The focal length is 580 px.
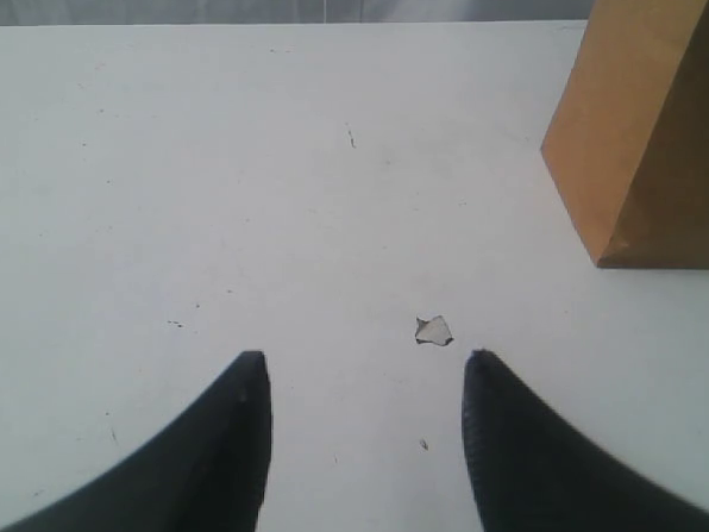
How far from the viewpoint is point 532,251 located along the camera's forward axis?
400 millimetres

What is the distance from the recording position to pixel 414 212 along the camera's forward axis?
0.430m

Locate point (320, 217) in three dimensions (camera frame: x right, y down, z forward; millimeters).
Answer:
(-25, -35, 422)

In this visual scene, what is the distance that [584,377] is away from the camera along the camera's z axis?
0.320 metres

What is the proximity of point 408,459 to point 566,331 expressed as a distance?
0.131 metres

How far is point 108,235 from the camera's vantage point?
1.311 feet

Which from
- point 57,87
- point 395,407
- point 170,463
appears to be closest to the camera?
point 170,463

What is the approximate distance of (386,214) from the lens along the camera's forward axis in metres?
0.428

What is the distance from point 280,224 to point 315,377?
13.8cm

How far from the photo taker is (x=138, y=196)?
0.433 meters

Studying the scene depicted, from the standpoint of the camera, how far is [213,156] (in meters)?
0.478

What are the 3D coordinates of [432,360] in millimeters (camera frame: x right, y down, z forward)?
(43, 52, 325)

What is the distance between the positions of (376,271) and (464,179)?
135mm

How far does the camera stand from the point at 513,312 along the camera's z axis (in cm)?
35.6

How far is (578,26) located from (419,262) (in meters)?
0.499

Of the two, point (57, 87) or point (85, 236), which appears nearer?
point (85, 236)

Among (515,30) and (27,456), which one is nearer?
(27,456)

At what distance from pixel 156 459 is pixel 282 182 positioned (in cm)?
38.3

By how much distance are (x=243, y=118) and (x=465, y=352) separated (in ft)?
1.060

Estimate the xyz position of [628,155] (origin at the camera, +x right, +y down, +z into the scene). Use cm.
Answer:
(16.9, -6.8, 35.9)

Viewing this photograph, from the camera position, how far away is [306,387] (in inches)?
12.11

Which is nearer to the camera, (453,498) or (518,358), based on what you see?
(453,498)

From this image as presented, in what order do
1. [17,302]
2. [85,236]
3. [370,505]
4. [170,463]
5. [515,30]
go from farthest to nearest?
[515,30] → [85,236] → [17,302] → [370,505] → [170,463]
